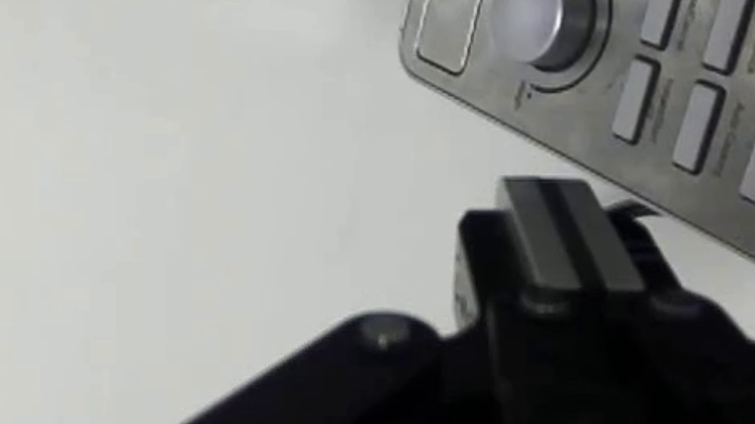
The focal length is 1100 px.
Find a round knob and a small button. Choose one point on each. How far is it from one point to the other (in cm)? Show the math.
Round knob: at (543, 5), depth ≈ 31.2 cm
Small button: at (736, 2), depth ≈ 27.1 cm
Offset across the image ≈ 4.0 cm
Depth offset = 31.2 - 27.1 = 4.1 cm
Total distance = √(offset across the image² + depth offset²) = √(4.0² + 4.1²) = 5.7 cm
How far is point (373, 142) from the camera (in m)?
0.42
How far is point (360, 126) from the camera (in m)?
0.41
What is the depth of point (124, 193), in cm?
37.0
